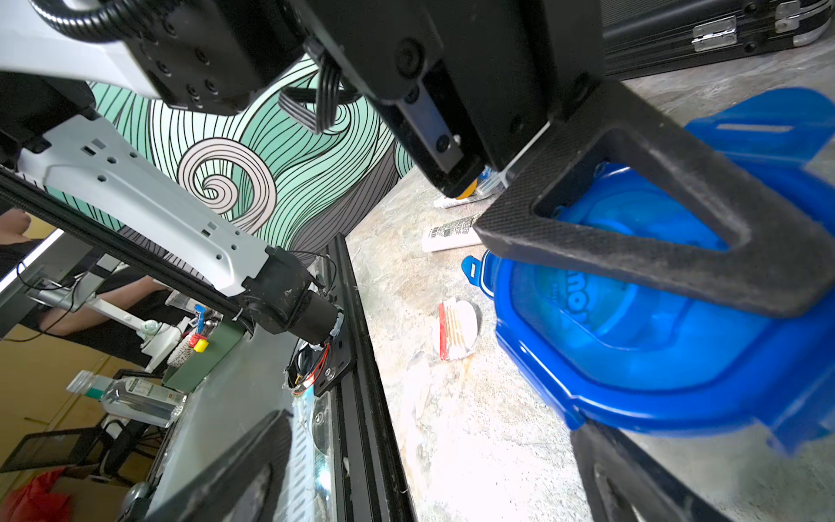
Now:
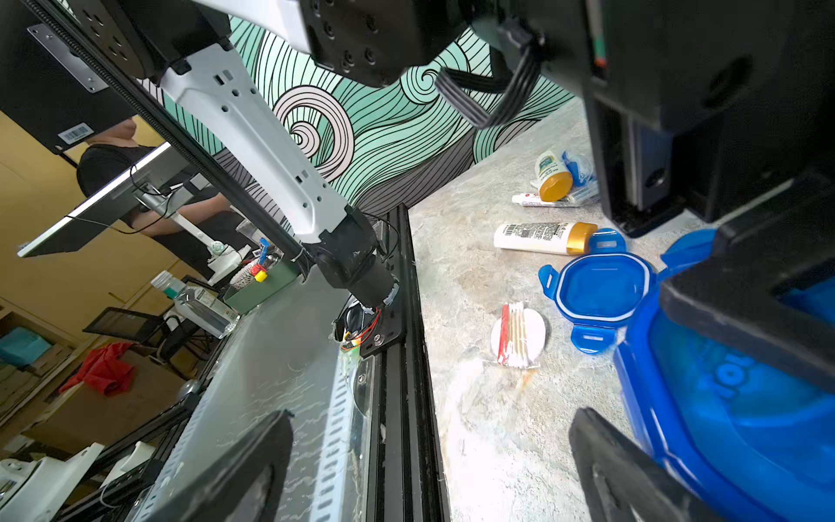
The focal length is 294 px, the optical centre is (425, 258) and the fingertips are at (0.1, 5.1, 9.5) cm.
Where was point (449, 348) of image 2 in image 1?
[398, 360]
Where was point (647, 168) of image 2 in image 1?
[431, 137]
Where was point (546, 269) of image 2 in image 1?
[469, 260]
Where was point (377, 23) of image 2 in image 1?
[207, 55]
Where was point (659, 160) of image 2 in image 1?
[437, 129]
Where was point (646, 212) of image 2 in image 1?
[456, 173]
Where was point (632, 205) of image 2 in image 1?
[442, 171]
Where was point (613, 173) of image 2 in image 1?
[415, 148]
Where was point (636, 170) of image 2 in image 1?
[425, 141]
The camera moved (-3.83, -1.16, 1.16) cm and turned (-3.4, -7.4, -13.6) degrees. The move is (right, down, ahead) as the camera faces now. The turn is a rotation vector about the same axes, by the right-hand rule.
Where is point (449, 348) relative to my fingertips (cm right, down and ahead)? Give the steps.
In image 1: (398, 360)
Lens distortion: small
Corrected for the turn = (398, 360) rotated by (3.4, 7.4, 13.6) degrees = (415, 336)
Shift in x = 415 - 449 = -34 px
Pixels from centre = 415 - 425 = -10 px
Depth = (focal length * move right - pixels from centre * move ahead) / shift = (294 * (-3.83) - (-10) * 1.16) / (-34) = (-1126.02 - (-11.6)) / (-34) = -1114.42 / (-34) = 32.8 cm
Right of the camera ≈ 2.8 cm
Down from the camera ≈ 9.4 cm
Offset = (right, down, depth) - fingertips = (2.8, 9.4, 32.8) - (0.1, 5.1, 9.5) = (2.7, 4.3, 23.3) cm
Between the fingers? no
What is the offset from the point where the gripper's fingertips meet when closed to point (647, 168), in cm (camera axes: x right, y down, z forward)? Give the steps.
In image 1: (431, 137)
Lens distortion: small
Corrected for the turn = (431, 137) rotated by (3.4, 7.4, 13.6) degrees = (502, 124)
Shift in x = 502 - 647 = -145 px
Pixels from centre = 502 - 425 = 77 px
Depth = (focal length * move right - pixels from centre * move ahead) / shift = (294 * (-3.83) - 77 * 1.16) / (-145) = (-1126.02 - 89.32) / (-145) = -1215.34 / (-145) = 8.4 cm
Right of the camera ≈ 6.4 cm
Down from the camera ≈ -2.4 cm
Offset = (right, down, depth) - fingertips = (6.4, -2.4, 8.4) - (0.1, 5.1, 9.5) = (6.3, -7.5, -1.1) cm
Between the fingers? no
